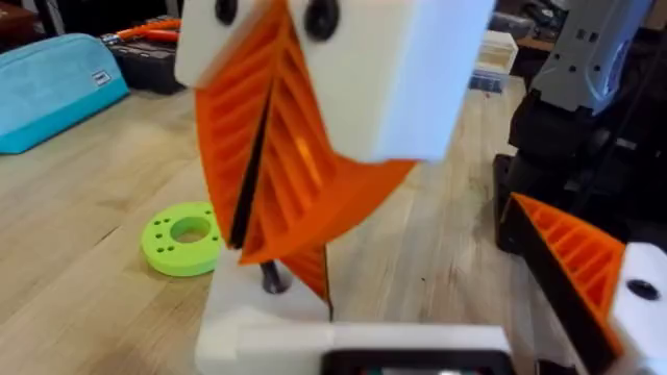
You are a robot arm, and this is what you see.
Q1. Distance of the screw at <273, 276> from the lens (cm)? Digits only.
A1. 12.3

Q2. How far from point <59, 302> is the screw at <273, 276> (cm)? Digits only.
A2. 29.5

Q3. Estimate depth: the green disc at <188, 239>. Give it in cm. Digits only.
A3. 38.6

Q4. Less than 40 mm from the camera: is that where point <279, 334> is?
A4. No

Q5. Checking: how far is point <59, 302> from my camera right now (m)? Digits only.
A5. 0.320

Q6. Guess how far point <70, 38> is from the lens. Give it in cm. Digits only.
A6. 56.3

